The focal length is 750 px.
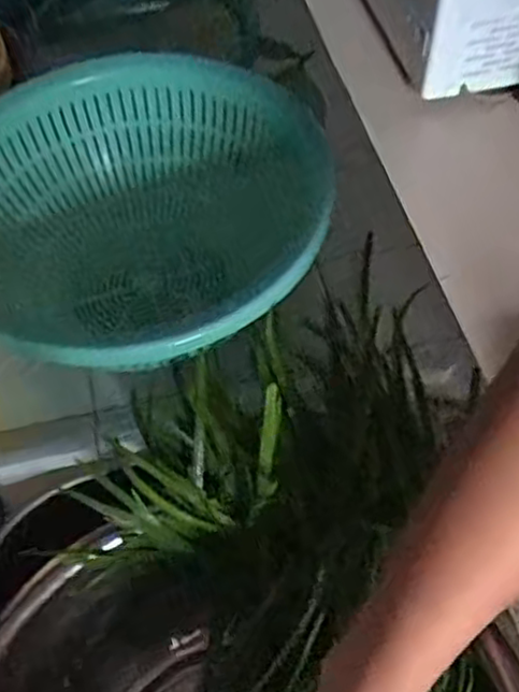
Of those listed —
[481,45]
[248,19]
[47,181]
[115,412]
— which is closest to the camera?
[115,412]

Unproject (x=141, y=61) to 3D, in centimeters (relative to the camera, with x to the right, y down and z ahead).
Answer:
(-9.4, -22.3, 60.8)

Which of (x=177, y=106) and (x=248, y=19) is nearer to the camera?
(x=177, y=106)

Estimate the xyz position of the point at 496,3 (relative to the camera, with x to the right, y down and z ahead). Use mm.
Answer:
(535, -771, 1797)

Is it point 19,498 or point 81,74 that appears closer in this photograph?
point 19,498

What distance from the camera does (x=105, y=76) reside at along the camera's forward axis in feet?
1.978

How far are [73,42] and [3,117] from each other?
0.313 metres

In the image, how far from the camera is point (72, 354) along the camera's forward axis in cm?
45.4

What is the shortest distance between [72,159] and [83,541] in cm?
32.1

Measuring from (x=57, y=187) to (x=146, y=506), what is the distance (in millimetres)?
290

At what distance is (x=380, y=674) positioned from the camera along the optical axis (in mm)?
361

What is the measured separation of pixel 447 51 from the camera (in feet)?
6.099

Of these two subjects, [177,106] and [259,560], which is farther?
[177,106]

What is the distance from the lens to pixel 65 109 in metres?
0.608

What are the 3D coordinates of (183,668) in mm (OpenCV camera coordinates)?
(-53, 226, 510)

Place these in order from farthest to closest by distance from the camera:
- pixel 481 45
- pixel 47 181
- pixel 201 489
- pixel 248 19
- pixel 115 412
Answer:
pixel 481 45 > pixel 248 19 > pixel 47 181 > pixel 115 412 > pixel 201 489

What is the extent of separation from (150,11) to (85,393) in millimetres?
525

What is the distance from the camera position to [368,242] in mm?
662

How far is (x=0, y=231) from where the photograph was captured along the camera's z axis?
590 mm

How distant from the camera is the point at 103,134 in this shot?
25.02 inches

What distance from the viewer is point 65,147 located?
623 mm

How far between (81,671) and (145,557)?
0.289 feet

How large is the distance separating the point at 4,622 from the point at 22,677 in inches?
1.77
